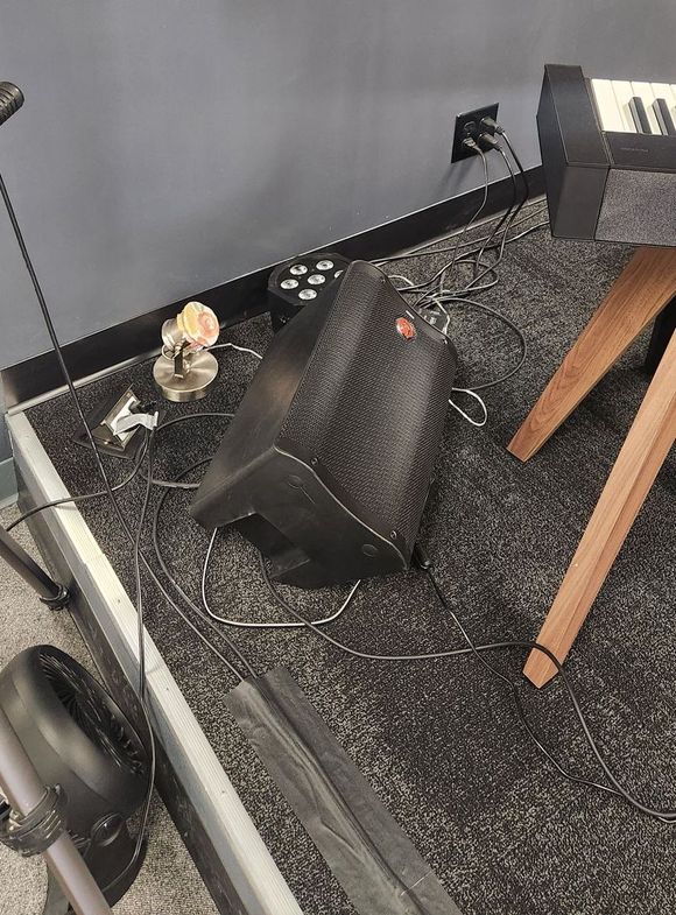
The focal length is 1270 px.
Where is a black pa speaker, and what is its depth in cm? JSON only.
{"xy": [337, 436], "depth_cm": 190.9}
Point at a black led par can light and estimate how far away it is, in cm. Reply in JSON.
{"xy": [303, 284], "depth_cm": 238.3}
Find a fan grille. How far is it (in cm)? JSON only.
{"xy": [92, 713], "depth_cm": 183.3}
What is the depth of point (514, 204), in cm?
286.9
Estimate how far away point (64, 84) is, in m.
2.010
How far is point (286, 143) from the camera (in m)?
2.352
